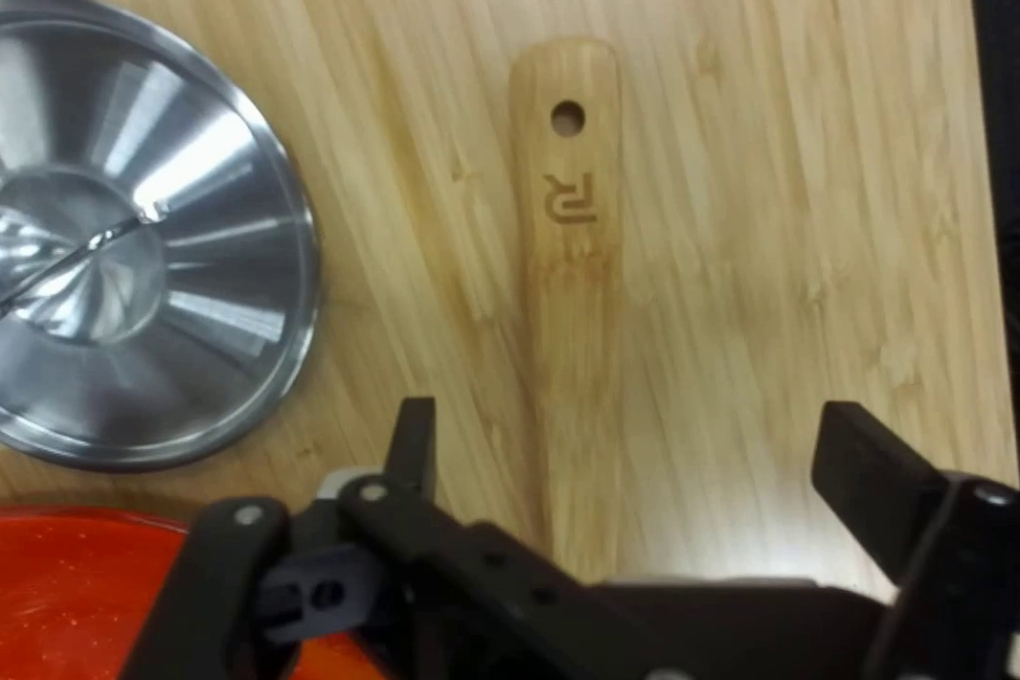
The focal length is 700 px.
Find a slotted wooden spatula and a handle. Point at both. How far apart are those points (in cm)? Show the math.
Slotted wooden spatula: at (577, 317), depth: about 17.3 cm
Handle: at (578, 393), depth: about 17.9 cm
Difference across the image: about 1.9 cm
Depth difference = 17.9 - 17.3 = 0.6 cm
Distance = sqrt(difference across the image^2 + depth difference^2) = sqrt(1.9^2 + 0.6^2) = 2.0 cm
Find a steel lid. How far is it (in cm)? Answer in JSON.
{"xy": [94, 240], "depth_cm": 17.5}
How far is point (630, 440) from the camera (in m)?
0.196
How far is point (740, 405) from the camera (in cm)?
19.1
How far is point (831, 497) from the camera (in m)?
0.153
